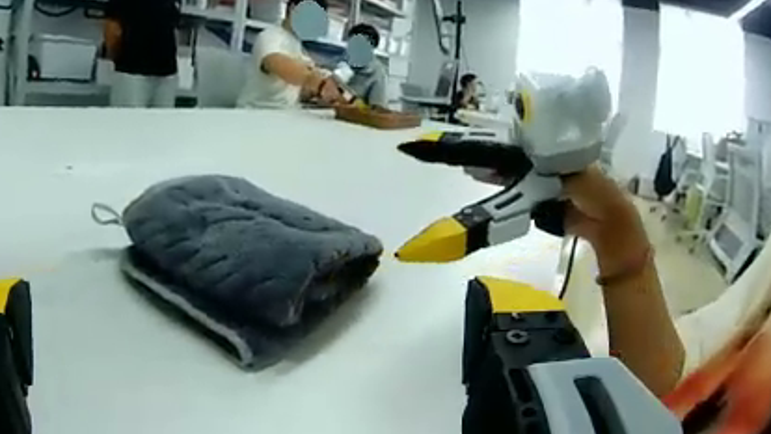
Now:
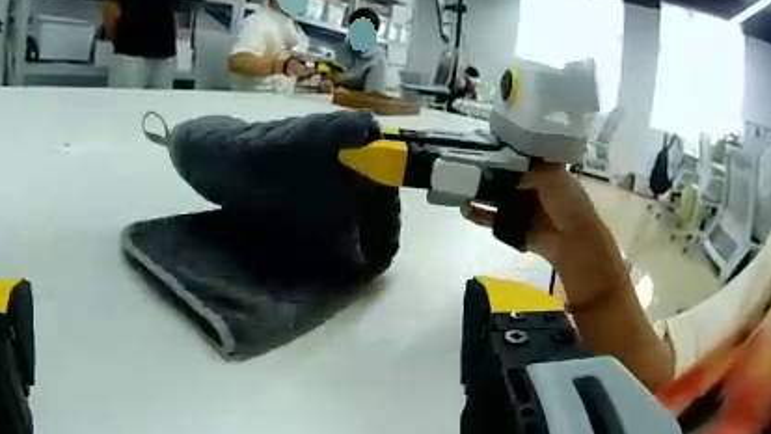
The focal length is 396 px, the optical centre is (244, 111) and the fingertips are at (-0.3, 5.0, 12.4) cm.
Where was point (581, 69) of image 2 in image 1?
[590, 82]
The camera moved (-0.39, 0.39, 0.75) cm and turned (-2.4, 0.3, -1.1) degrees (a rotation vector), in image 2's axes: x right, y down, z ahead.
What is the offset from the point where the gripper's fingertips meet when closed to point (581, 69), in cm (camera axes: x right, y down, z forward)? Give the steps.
Match in image 1: (590, 82)
Lens distortion: too large to triangulate
Depth ≈ 18.7 cm
Right of the camera ≈ 22.1 cm
Down from the camera ≈ -2.7 cm
From the fingertips = (right, down, depth) - fingertips = (22.1, -2.7, 18.7) - (-0.3, 5.0, 12.4) = (22.4, -7.7, 6.3) cm
If I closed now, would that point be between the fingertips? no
